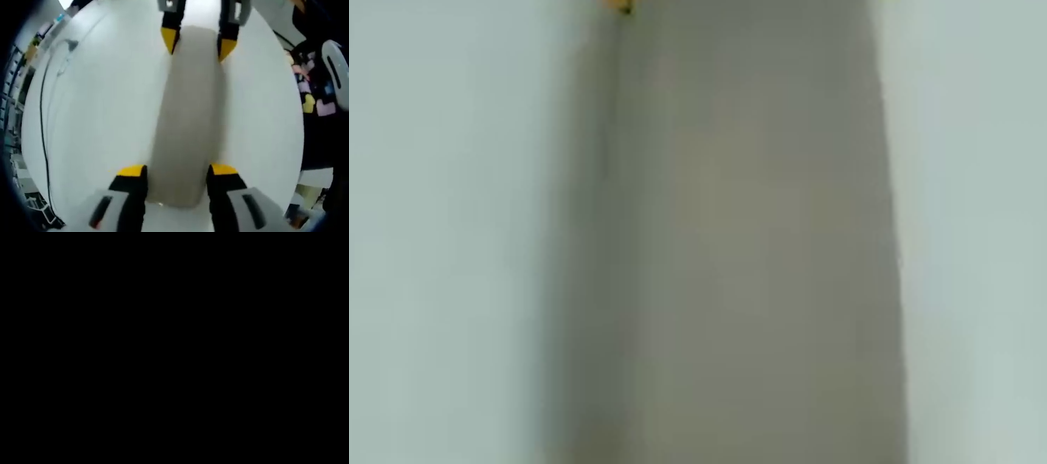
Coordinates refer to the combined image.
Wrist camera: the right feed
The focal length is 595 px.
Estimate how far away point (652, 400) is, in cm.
9.8
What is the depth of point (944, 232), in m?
0.130
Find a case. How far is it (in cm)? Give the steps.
Location: (743, 302)
Edge pixels: (608, 316), (902, 316)
Span in the image = 902 - 608 = 294 px
Actual span: about 5.3 cm
Distance = focal length * actual span / span in the image = 595 * 5.3 / 294 = 10.7 cm
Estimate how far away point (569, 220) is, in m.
0.131
